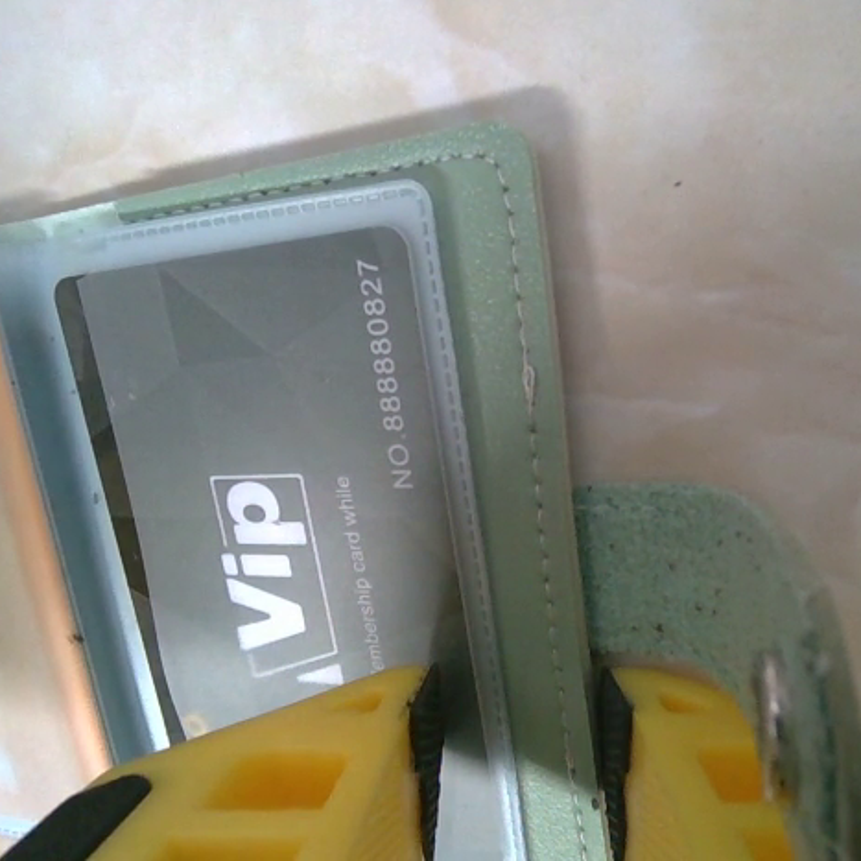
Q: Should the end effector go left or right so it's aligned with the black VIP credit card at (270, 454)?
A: left
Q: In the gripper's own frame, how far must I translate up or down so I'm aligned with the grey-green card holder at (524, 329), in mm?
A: 47 mm up
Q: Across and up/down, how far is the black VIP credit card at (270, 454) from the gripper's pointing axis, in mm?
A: 32 mm left; 30 mm up
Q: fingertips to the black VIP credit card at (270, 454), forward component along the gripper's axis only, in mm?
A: 12 mm
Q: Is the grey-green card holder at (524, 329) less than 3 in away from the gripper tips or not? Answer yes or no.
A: yes
